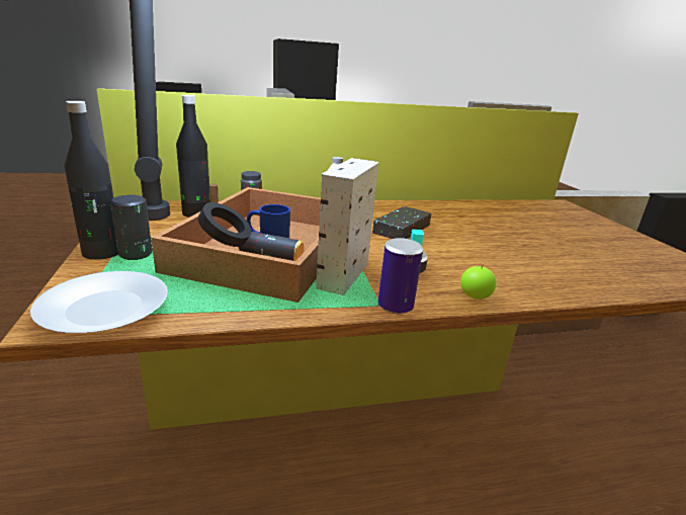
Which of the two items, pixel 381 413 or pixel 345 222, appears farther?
pixel 381 413

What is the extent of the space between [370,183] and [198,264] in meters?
0.360

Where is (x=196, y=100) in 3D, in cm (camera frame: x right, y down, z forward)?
(-41.4, -44.4, 122.4)

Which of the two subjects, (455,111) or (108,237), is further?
(455,111)

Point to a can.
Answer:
(400, 275)

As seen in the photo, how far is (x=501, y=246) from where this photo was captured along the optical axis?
1.113 m

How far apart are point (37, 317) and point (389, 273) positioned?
553mm

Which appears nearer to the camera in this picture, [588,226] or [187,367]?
[588,226]

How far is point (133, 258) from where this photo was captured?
883 mm

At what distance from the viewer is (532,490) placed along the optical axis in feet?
5.089

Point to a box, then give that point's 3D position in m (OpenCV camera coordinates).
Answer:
(401,223), at (0.148, -0.088, 1.109)

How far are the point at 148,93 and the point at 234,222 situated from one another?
1.263ft

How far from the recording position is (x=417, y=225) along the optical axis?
1.143 m

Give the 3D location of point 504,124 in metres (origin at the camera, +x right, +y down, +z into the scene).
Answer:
(0.543, -0.447, 1.475)

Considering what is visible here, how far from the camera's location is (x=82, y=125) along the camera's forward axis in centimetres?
79.6

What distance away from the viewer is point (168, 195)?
4.311 feet

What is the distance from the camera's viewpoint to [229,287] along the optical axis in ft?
2.661

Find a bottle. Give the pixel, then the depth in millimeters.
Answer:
[192,162], 1083 millimeters

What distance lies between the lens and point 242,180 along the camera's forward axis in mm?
1210

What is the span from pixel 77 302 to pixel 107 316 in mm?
78
